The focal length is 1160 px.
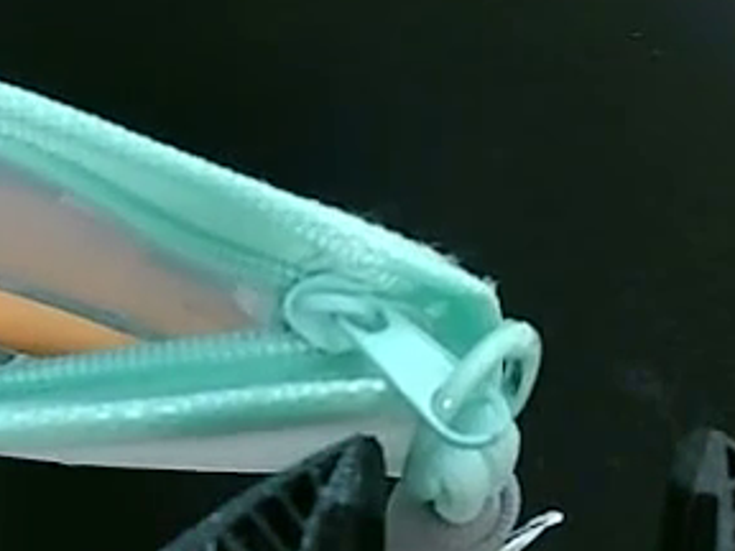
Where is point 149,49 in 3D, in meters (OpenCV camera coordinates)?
(-0.078, -0.081, 0.421)

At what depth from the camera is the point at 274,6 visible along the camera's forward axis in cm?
43.1

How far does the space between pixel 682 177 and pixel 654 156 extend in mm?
12

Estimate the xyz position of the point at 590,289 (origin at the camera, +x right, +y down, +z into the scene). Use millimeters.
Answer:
(73, 5, 377)

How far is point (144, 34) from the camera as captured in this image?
1.390ft

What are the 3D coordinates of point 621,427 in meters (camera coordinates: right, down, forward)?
(0.079, 0.047, 0.354)

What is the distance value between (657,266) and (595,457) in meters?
0.07

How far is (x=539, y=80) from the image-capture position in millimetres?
416

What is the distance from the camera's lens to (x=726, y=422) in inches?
13.94

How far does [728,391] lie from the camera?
14.13 inches

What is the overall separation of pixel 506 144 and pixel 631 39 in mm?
67

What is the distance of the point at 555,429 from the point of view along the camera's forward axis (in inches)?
13.94

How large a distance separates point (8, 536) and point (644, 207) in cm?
22.6

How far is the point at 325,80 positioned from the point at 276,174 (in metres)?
0.04

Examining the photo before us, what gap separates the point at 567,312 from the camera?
0.37 meters

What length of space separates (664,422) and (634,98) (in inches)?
4.85

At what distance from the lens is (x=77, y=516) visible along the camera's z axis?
0.34 m

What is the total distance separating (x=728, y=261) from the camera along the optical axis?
1.248ft
